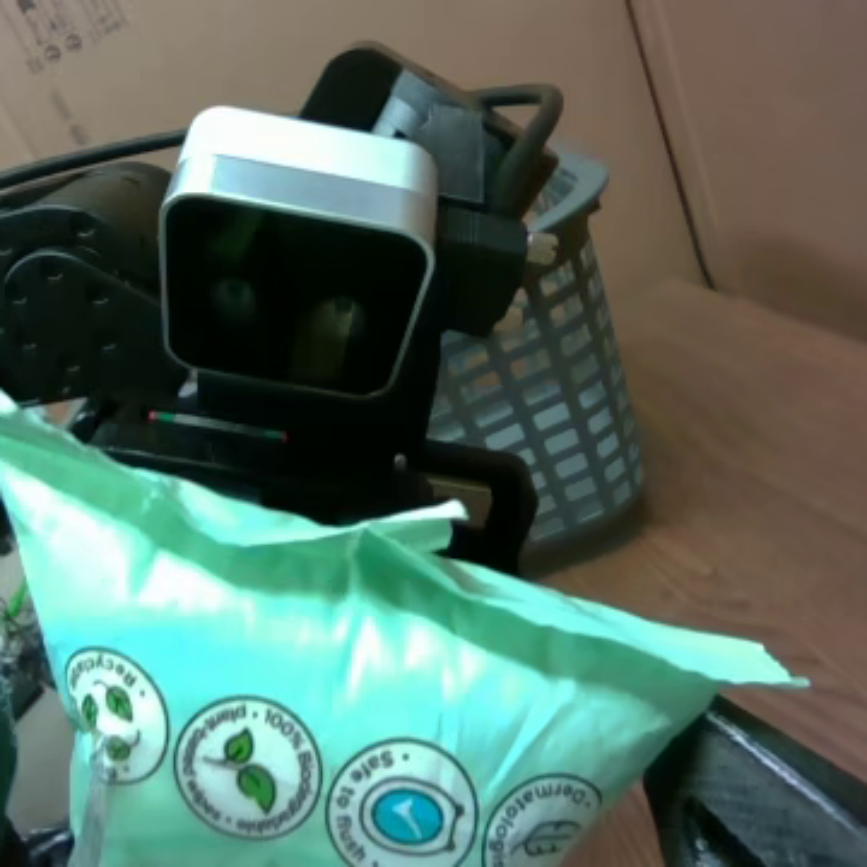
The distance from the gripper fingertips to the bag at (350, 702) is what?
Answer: 2.5 cm
